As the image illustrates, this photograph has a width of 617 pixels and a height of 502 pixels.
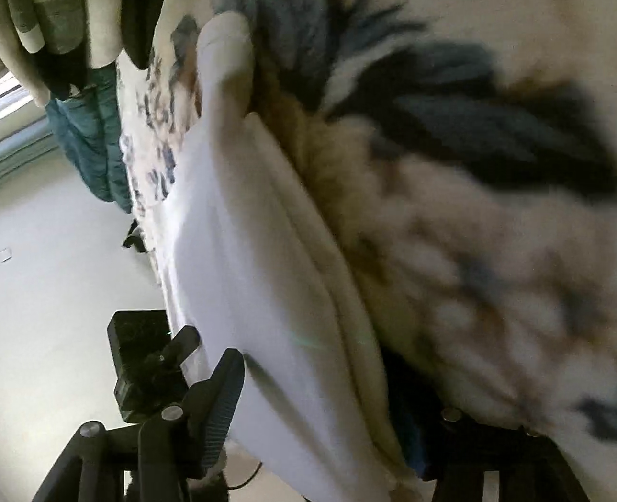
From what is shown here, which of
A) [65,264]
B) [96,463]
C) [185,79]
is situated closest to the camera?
[96,463]

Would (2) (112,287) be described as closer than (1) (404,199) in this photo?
No

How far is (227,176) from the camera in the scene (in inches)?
3.89

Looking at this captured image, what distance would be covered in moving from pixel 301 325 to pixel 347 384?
0.03m

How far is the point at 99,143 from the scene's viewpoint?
26.70 inches

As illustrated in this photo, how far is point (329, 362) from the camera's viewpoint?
0.09 meters

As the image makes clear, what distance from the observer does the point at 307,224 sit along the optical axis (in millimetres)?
97

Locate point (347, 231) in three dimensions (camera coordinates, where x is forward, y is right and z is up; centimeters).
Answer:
(9.5, 1.3, 0.6)

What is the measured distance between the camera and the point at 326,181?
0.313 feet

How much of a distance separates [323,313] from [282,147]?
63 mm

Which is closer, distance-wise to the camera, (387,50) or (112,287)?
(387,50)

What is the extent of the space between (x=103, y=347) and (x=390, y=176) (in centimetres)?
203.7

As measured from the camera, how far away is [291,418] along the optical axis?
0.11m

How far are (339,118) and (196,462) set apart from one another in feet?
0.34

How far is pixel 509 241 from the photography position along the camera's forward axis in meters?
0.05

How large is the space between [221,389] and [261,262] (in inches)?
1.83

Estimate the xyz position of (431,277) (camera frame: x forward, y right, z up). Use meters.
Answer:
(0.074, 0.033, -0.007)

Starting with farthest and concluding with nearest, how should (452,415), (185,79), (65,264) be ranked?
(65,264)
(185,79)
(452,415)

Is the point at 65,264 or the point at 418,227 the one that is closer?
the point at 418,227

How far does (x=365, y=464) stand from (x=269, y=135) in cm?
12.7

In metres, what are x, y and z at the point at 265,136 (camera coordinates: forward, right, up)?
(0.102, -0.016, 0.042)

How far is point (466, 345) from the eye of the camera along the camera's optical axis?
2.76 inches

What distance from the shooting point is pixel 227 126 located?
0.10 m
